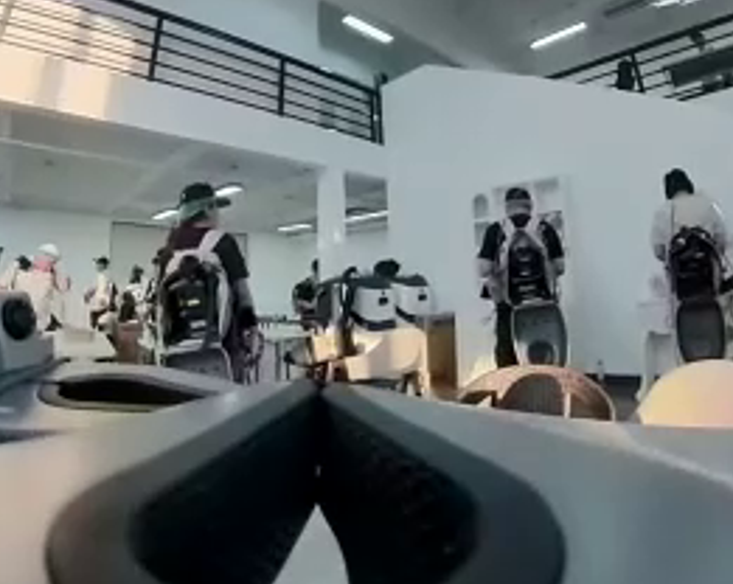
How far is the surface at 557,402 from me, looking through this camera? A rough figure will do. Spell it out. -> one hundred fifty-two centimetres
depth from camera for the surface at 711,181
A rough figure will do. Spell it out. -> two hundred seventy-seven centimetres
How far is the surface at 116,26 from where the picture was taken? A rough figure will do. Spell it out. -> two hundred ninety-six centimetres
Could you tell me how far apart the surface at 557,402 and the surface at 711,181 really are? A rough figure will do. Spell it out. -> two hundred sixty-two centimetres
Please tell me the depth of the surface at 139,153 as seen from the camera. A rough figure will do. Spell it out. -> four hundred four centimetres
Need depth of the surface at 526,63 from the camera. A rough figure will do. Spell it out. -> seven hundred seventy-eight centimetres
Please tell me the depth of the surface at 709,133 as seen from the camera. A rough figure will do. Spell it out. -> two hundred seventy-three centimetres
